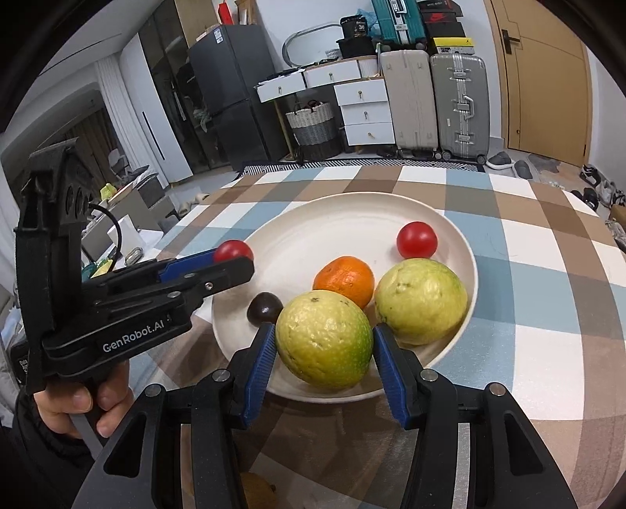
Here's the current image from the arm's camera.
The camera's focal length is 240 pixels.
dark round fruit pixel ... column 264, row 308
closer one (pixel column 308, row 273, the yellow-green guava seen at column 324, row 343) ... the yellow-green guava seen at column 324, row 343
pixel of the small tomato ... column 416, row 239
